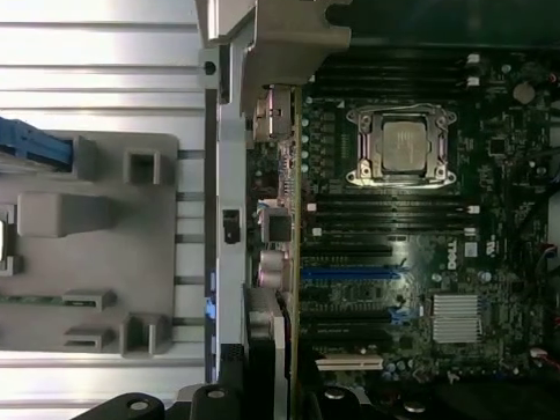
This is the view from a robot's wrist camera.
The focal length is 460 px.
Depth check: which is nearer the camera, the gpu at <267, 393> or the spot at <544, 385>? gpu at <267, 393>
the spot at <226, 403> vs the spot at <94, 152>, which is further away spot at <94, 152>
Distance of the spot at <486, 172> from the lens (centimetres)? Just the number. 43.8
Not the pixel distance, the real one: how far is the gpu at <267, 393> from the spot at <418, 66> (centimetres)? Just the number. 37.5
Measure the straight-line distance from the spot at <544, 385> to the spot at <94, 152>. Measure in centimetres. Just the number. 46.4
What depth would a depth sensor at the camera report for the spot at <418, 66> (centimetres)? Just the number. 42.8
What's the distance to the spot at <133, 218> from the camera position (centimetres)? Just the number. 41.8
